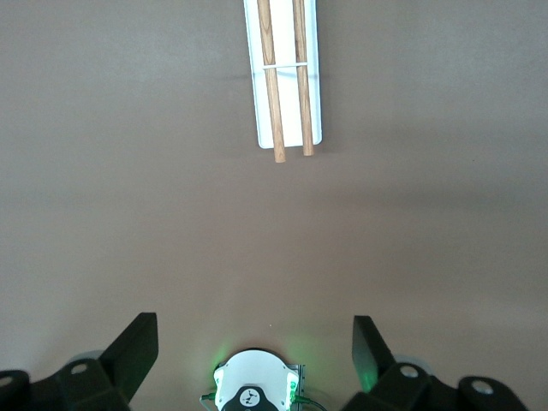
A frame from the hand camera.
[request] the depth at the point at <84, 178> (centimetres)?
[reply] Somewhere near 60.1 cm.
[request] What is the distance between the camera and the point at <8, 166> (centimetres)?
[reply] It's roughly 60.0 cm from the lens.
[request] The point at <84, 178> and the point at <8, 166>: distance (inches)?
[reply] Roughly 5.5 in.
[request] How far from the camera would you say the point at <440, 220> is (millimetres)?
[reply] Looks like 595 mm.
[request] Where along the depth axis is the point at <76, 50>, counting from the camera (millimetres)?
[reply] The depth is 528 mm.
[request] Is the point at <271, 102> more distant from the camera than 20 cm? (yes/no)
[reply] yes
